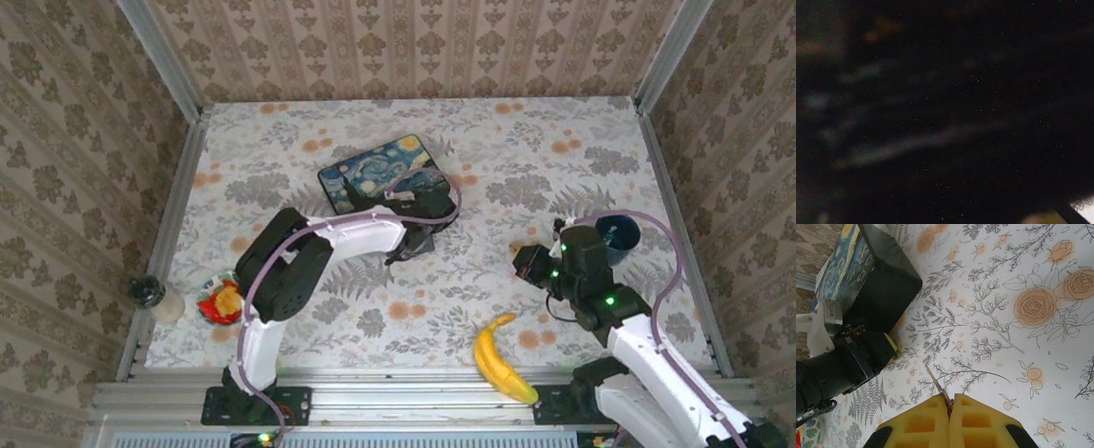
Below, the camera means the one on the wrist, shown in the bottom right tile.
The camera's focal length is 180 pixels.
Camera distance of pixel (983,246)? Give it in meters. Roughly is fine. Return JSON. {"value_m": 0.23}
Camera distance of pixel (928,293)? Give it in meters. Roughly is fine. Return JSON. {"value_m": 0.28}
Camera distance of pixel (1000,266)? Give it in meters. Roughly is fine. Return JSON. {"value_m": 0.21}
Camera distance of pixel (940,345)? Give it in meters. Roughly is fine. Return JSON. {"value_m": 0.25}
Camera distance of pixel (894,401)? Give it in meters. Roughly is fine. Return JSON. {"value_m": 0.30}
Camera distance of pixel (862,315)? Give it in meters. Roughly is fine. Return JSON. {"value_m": 0.28}
